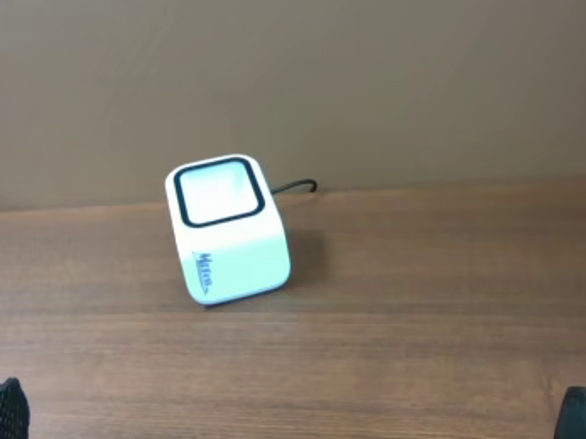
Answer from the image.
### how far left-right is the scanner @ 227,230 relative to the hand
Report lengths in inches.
It comes to 2.2 in to the left.

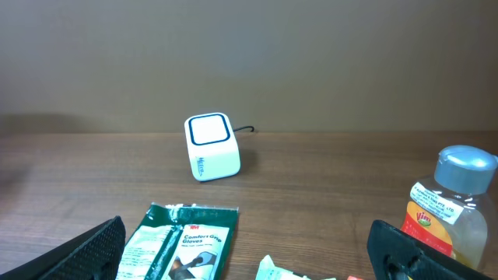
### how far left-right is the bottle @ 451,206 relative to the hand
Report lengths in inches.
It comes to 6.5 in to the right.

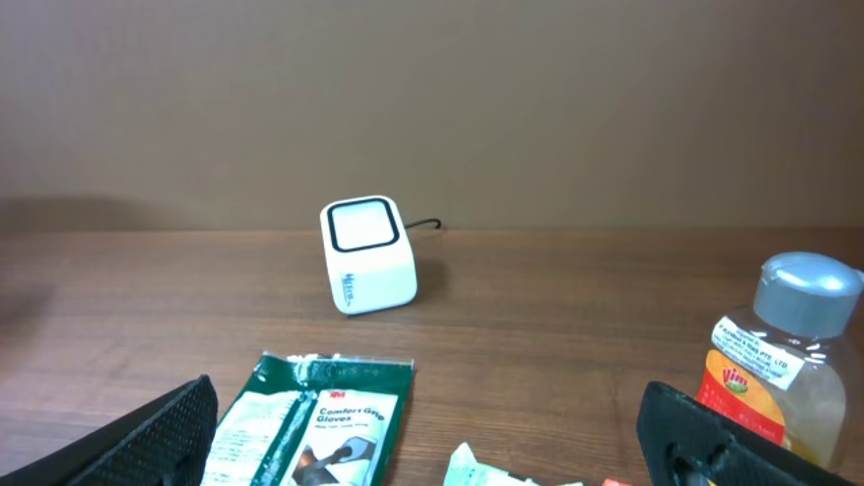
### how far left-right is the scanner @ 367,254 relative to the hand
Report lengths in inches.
It comes to 2.5 in to the left.

